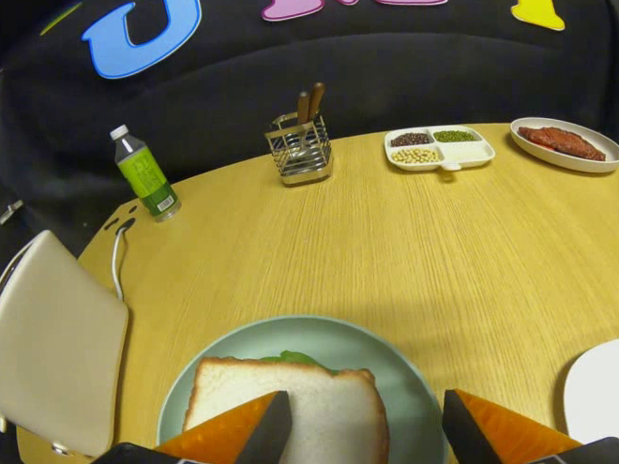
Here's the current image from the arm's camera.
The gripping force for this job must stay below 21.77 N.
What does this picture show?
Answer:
A gripper with orange-and-black fingers is over a sandwich on a plate, on a wooden table that also holds a bottle, a wire basket, a divided dish of beans and a plate of meat.
From where this photo was taken, how far away is the bottle located at [145, 172]? Report lengths in cm. Return JSON.
Answer:
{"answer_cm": 47.9}
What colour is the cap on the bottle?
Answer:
White.
Tell me how far into the scene the green plate located at [417, 456] sits, measured from the camera. Report lengths in cm. Return JSON.
Answer:
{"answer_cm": 11.8}
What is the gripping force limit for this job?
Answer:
21.77 N.
depth of the table located at [438, 259]
Report lengths in cm. Return JSON.
Answer:
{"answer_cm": 25.6}
Say whether the leafy greens located at [290, 358] is located less than 9 centimetres from the camera that shot this. Return JSON.
Answer:
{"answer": false}
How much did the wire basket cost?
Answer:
Can't tell from the photo.
